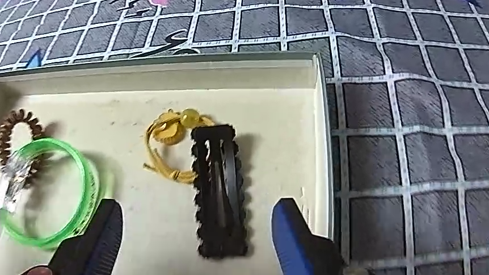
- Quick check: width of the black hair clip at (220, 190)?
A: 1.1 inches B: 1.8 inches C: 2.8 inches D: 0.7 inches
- A
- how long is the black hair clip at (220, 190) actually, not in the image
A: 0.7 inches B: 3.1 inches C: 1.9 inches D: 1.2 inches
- B
